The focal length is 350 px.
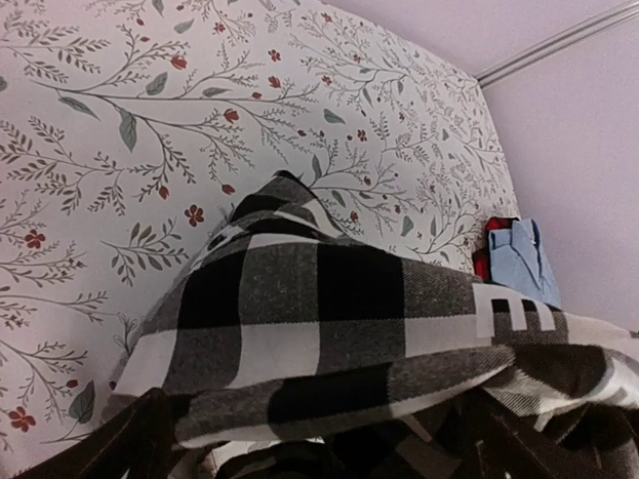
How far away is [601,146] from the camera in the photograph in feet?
1.896

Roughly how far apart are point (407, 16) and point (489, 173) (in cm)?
34.0

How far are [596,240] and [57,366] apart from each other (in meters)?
0.905

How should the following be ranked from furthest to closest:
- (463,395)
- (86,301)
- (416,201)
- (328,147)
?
1. (416,201)
2. (328,147)
3. (86,301)
4. (463,395)

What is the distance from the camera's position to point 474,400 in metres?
0.086

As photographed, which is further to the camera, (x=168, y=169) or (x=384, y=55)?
(x=384, y=55)

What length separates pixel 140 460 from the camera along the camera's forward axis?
0.074 m

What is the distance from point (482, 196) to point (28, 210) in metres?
0.646

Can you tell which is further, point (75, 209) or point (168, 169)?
point (168, 169)

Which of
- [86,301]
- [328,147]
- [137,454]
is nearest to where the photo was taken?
[137,454]

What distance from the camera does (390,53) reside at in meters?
0.506

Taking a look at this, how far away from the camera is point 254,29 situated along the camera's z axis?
345 mm

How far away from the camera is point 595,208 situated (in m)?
0.607

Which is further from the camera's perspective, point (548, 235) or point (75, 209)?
point (548, 235)

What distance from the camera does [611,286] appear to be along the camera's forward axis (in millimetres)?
584

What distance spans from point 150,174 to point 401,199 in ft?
0.979

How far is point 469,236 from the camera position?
52.6 centimetres

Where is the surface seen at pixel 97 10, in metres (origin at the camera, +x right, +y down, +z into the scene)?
(-0.209, -0.215, 0.234)

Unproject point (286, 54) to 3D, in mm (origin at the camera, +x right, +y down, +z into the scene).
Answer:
(-38, -214, 366)

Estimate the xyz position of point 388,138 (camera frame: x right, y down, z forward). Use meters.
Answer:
(0.091, -0.133, 0.444)

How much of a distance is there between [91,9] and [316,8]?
1.001 ft

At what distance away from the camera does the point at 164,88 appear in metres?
0.269

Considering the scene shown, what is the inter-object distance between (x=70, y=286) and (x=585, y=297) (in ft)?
2.954
